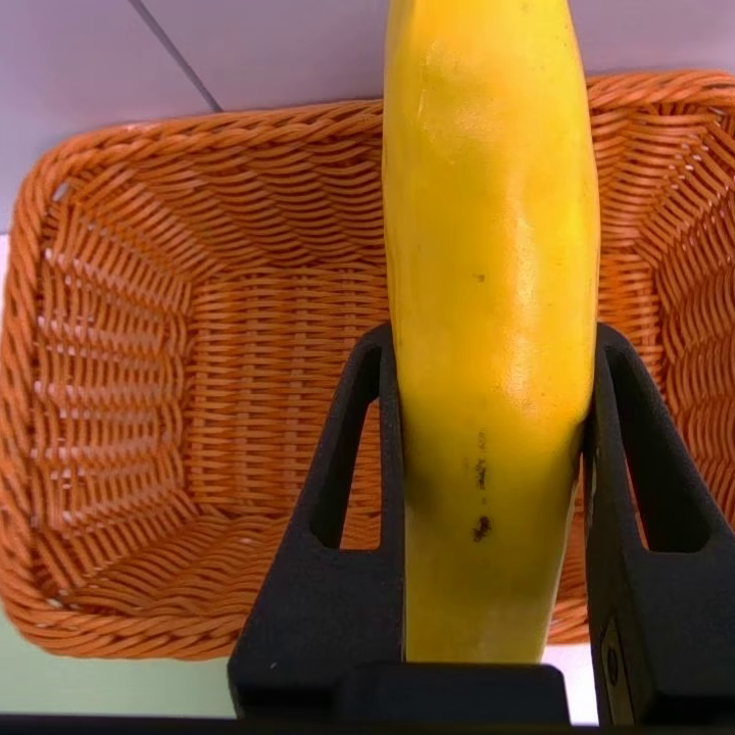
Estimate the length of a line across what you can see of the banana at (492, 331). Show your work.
Real span: about 3.0 cm
Opposite edges: (393, 331), (595, 331)
Apparent span = 595 - 393 = 202 px
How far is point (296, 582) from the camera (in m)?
0.07
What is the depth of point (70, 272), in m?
0.26
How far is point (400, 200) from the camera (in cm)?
9.4
